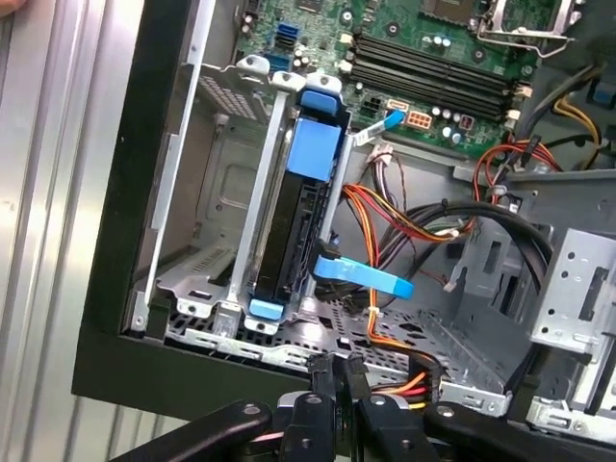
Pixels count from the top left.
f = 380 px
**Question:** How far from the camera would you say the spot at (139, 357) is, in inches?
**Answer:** Approx. 7 in

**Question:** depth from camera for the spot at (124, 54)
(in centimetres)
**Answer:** Approx. 34 cm

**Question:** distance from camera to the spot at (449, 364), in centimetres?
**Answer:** Approx. 26 cm

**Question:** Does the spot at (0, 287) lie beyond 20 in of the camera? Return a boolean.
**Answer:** False

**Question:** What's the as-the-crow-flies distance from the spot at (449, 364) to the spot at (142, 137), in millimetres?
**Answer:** Approx. 235 mm

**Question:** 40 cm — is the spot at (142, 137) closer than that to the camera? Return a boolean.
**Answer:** True

